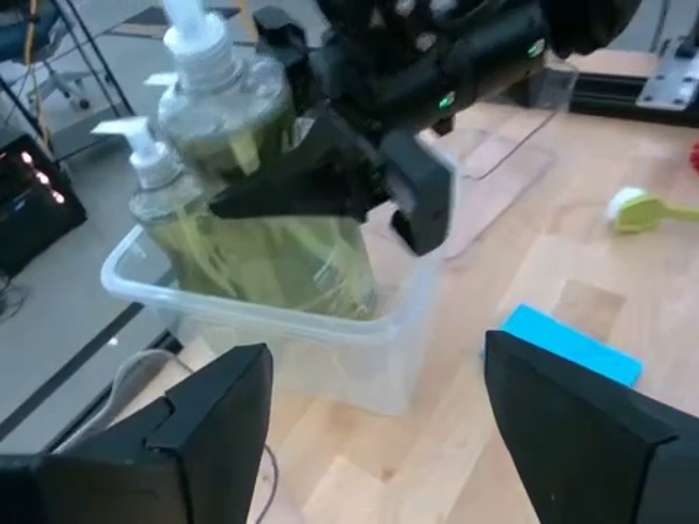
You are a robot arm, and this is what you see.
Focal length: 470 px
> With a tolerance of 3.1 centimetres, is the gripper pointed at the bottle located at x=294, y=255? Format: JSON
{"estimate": false}
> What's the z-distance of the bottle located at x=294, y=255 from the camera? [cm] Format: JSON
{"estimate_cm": 33.2}
